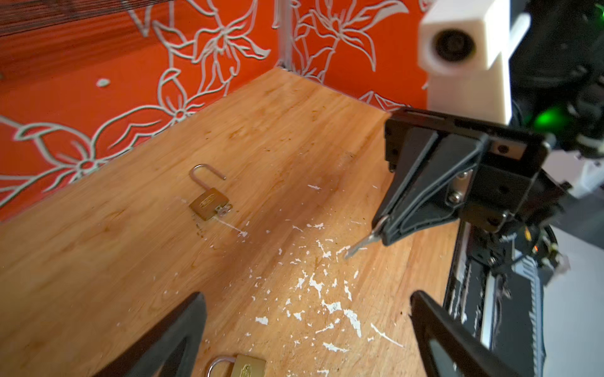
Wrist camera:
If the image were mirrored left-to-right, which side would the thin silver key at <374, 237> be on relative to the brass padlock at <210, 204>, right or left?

Left.

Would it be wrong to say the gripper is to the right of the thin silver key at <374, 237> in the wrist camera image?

Yes.

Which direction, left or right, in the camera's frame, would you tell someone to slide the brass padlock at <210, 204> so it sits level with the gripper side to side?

Right.

